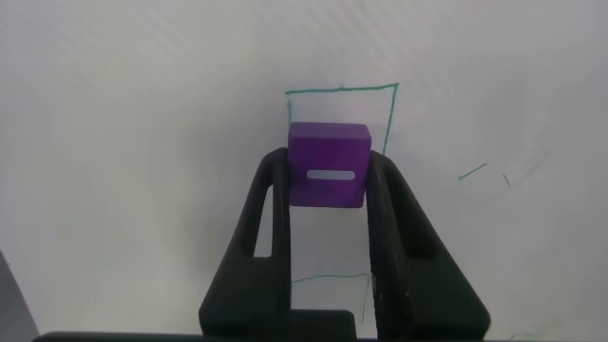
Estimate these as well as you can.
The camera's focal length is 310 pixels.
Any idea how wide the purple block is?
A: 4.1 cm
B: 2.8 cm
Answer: B
